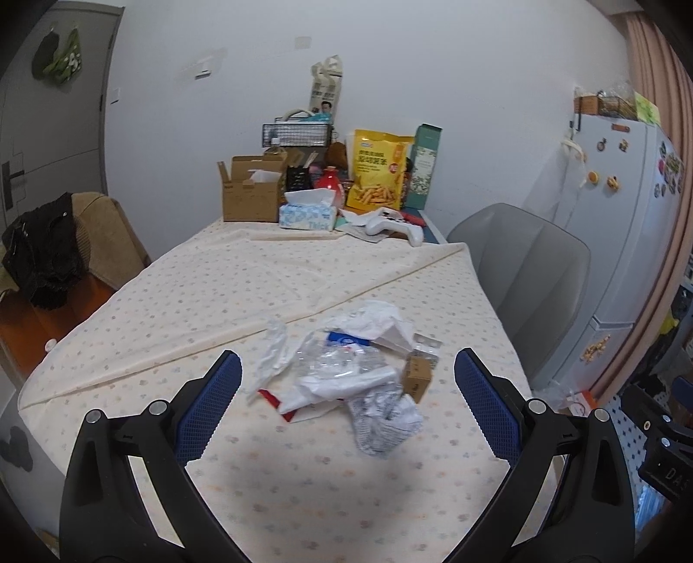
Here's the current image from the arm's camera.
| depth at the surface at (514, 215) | 692 mm |
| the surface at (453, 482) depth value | 184 mm |
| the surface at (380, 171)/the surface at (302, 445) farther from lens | the surface at (380, 171) |
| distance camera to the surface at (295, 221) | 656 mm |
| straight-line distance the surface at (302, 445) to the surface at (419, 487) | 119 mm |
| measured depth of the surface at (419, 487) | 181 mm |
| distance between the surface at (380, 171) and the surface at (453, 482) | 870 mm |
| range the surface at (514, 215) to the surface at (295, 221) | 651 mm |
